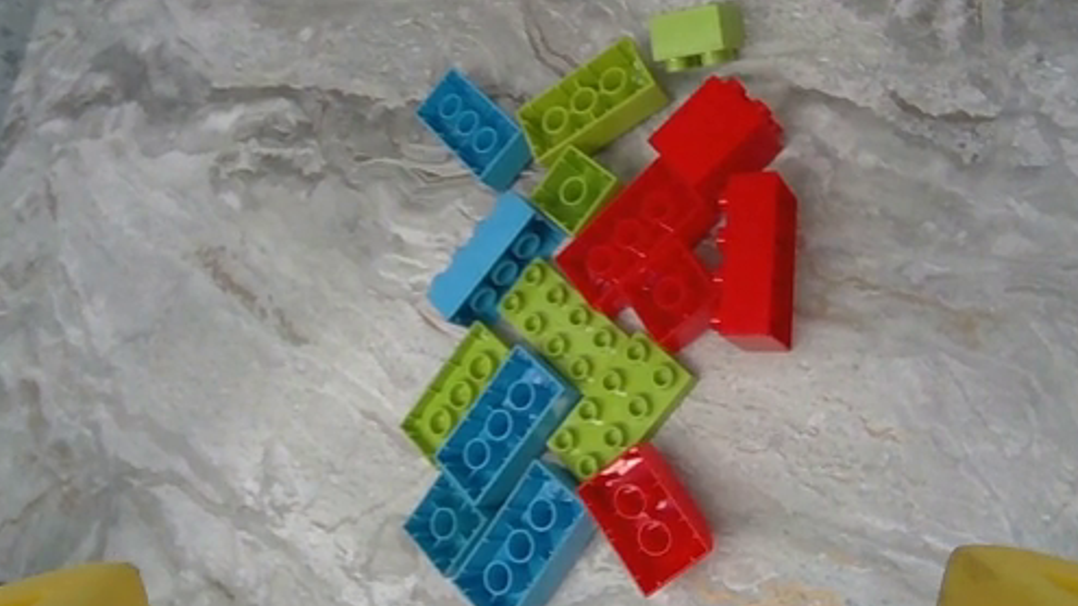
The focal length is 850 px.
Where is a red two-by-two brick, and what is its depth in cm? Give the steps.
Position in the image: (634, 500)
Edges: (611, 465), (685, 570)
Span in pixels = √((685 − 611)² + (570 − 465)²) = 128 px
Physical span ≈ 4.7 cm
Depth = focal length × physical span / span in pixels = 850 × 4.7 / 128 = 31.2 cm
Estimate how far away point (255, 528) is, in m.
0.448
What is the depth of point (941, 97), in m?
0.328
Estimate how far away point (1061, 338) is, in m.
0.285
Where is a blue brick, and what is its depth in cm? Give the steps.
Position in the image: (460, 114)
Edges: (455, 152), (497, 110)
Span in pixels = √((497 − 455)² + (152 − 110)²) = 59 px
Physical span ≈ 2.9 cm
Depth = focal length × physical span / span in pixels = 850 × 2.9 / 59 = 41.8 cm
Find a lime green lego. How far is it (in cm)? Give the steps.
Position in the image: (610, 92)
Edges: (531, 147), (647, 69)
Span in pixels = √((647 − 531)² + (147 − 69)²) = 140 px
Physical span ≈ 6.4 cm
Depth = focal length × physical span / span in pixels = 850 × 6.4 / 140 = 38.9 cm
